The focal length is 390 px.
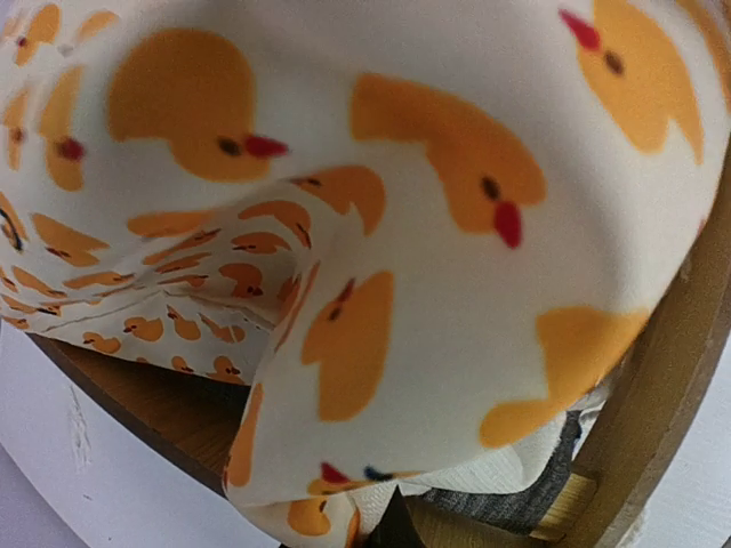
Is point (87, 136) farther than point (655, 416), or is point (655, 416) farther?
point (655, 416)

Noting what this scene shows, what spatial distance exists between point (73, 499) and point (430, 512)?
411 mm

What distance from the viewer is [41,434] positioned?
0.999 feet

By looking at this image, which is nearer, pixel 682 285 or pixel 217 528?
pixel 682 285

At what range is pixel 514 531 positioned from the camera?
0.387ft

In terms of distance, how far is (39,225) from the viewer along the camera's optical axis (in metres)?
0.069

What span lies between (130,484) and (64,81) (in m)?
0.346

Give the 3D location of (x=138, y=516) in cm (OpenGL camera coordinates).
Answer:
(-19.8, -22.9, -26.9)

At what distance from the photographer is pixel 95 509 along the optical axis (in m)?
0.287

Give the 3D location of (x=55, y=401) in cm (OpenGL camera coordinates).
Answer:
(-29.8, -13.3, -29.2)

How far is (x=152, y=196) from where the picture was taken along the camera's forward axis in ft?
0.206

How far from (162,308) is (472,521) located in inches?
5.64

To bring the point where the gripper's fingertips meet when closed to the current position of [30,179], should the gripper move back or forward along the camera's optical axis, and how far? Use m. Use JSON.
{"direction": "back", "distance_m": 0.032}

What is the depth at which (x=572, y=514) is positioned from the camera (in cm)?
11.2

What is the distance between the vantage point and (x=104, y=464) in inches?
10.89

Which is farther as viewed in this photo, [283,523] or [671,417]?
[671,417]

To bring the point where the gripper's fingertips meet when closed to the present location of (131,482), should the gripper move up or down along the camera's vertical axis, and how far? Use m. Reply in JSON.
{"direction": "down", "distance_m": 0.136}

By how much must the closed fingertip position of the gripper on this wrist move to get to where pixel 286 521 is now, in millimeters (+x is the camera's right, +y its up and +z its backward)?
(-12, 7, 34)

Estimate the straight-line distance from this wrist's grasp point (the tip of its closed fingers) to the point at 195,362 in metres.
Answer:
0.078

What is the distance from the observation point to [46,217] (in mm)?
67

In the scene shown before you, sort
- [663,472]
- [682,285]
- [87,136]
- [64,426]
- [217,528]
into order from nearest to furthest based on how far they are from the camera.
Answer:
[87,136] < [663,472] < [682,285] < [217,528] < [64,426]

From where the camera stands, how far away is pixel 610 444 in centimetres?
11.8

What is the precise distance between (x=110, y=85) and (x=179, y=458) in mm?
121

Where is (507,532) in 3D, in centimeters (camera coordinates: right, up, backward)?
(5.9, -10.2, -11.8)

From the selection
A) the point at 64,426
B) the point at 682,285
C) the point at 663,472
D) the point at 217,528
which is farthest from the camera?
the point at 64,426

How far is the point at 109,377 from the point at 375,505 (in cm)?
12.6

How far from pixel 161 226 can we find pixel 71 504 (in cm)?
45.3
